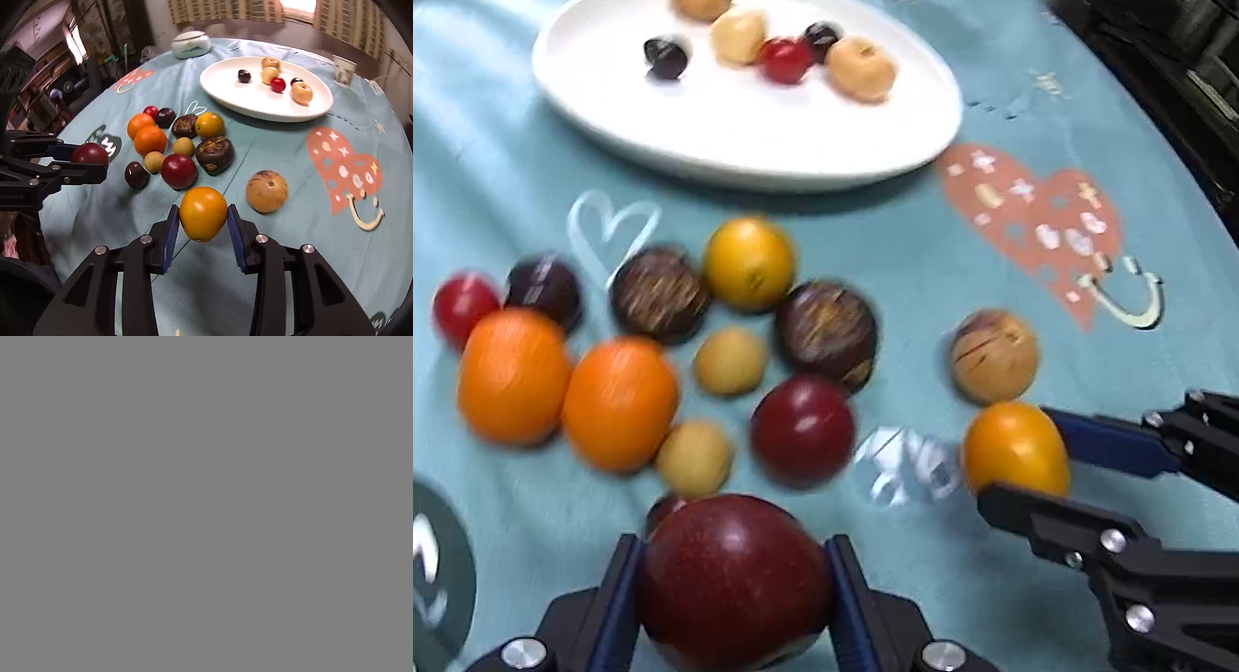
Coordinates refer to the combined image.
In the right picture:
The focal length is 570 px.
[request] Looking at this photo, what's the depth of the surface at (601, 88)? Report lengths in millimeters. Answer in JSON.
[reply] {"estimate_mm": 284}
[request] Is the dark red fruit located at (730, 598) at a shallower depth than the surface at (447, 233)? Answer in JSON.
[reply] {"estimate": true}
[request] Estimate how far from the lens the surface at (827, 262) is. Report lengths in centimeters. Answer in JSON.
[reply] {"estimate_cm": 26.3}
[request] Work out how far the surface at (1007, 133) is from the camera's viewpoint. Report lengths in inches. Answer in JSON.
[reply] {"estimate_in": 14.7}
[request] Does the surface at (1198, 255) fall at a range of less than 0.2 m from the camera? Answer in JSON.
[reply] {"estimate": false}
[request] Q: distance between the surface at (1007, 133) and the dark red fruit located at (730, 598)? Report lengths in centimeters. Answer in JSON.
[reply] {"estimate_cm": 37.5}
